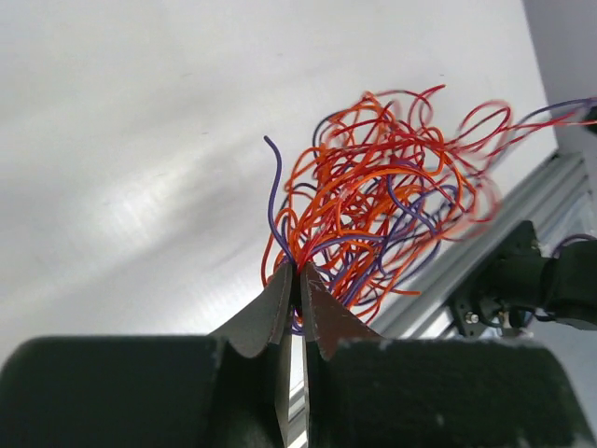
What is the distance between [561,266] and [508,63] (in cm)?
29.3

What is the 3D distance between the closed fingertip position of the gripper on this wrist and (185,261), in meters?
0.14

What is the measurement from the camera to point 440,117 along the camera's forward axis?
0.42 m

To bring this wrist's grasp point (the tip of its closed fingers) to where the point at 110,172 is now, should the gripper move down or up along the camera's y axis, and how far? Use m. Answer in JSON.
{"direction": "up", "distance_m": 0.060}

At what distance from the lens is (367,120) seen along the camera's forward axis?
1.144 feet

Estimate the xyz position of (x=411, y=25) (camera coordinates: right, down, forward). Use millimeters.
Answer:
(139, -232, 394)

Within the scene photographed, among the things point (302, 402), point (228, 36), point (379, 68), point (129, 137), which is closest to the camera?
point (129, 137)

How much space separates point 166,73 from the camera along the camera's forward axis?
10.49 inches

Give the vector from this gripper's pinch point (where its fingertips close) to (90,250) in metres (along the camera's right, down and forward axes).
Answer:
(-0.127, -0.008, 0.095)

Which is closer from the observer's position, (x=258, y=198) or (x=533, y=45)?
(x=258, y=198)

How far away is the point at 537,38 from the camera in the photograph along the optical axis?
1.856ft

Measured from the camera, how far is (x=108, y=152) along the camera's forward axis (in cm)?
24.9

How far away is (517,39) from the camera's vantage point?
1.648 feet

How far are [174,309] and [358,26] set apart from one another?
0.32 metres

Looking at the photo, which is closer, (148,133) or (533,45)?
(148,133)

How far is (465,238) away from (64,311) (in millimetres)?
425

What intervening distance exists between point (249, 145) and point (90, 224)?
5.16 inches

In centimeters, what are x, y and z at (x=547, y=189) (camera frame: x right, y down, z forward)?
(40.4, -7.3, 54.7)

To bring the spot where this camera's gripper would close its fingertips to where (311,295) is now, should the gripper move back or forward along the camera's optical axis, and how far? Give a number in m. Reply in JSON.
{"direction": "back", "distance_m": 0.043}

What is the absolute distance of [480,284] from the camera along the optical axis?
44.2 centimetres

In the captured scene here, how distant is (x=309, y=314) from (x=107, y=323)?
0.20m

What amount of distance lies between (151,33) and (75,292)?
18.8cm

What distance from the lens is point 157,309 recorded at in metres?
0.27

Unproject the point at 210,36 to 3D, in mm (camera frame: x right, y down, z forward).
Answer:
(-59, -155, 282)

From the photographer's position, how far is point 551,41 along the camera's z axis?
55.4 cm

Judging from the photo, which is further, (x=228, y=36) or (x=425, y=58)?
(x=425, y=58)

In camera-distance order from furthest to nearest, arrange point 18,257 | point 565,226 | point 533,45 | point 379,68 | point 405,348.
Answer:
1. point 565,226
2. point 533,45
3. point 379,68
4. point 18,257
5. point 405,348
